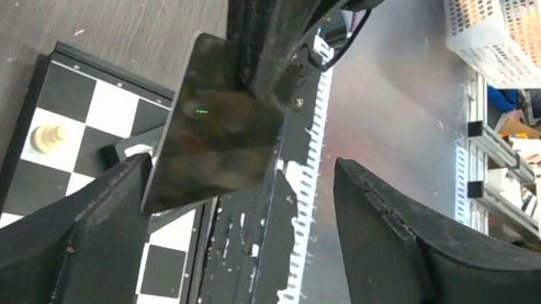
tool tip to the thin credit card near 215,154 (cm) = 1
